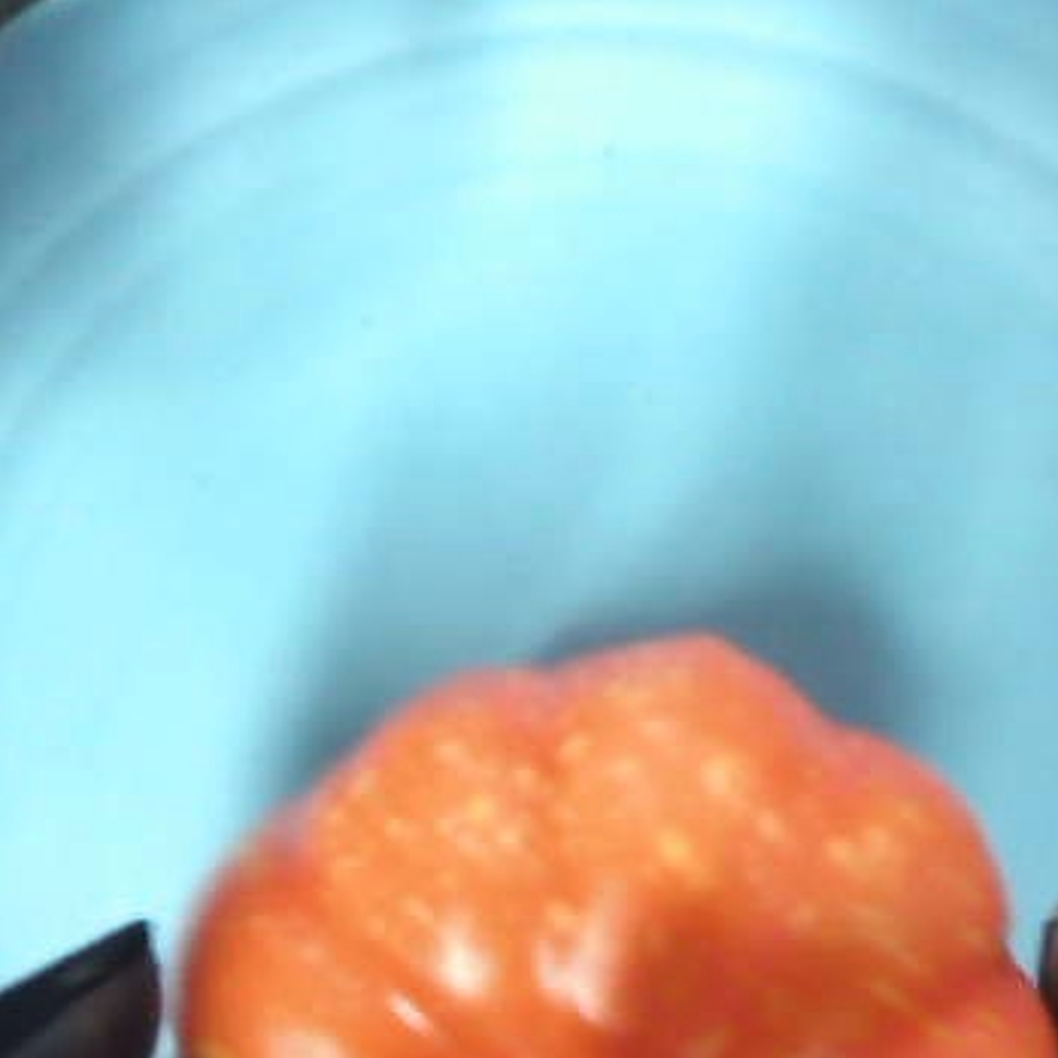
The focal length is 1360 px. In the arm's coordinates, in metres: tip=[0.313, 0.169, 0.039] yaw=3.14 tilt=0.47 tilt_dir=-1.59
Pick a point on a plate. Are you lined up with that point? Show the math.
Plate: pixel (516, 338)
Where the gripper would land: (602, 956)
Offset right in the image ~ -0.011 m
Offset up in the image ~ 0.071 m
Image right, in the arm's axes = (cos(yaw), sin(yaw)) = (cos(3.14), sin(3.14)) = (-1.000, 0.002)
Image up, in the arm's axes = (-sin(yaw), cos(yaw)) = (-0.002, -1.000)
Move = offset right * image right + offset up * image up = -0.011 * (-1.000, 0.002) + 0.071 * (-0.002, -1.000) = (0.011, -0.071) m
Target = tip + move = (0.313, 0.169) + (0.011, -0.071) = (0.324, 0.098) m
Distance to move = sqrt(0.011**2 + (-0.071)**2) = 0.072 m
Lined up (within 0.02 m)? 0.072 >= 0.02, so no
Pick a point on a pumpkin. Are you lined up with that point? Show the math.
Pumpkin: pixel (629, 880)
Where the gripper would land: (602, 956)
Offset right in the image ~ 0.001 m
Offset up in the image ~ 0.008 m
Image right, in the arm's axes = (cos(yaw), sin(yaw)) = (cos(3.14), sin(3.14)) = (-1.000, 0.002)
Image up, in the arm's axes = (-sin(yaw), cos(yaw)) = (-0.002, -1.000)
Move = offset right * image right + offset up * image up = 0.001 * (-1.000, 0.002) + 0.008 * (-0.002, -1.000) = (-0.001, -0.008) m
Target = tip + move = (0.313, 0.169) + (-0.001, -0.008) = (0.312, 0.161) m
Distance to move = sqrt((-0.001)**2 + (-0.008)**2) = 0.008 m
Lined up (within 0.02 m)? 0.008 < 0.02, so yes
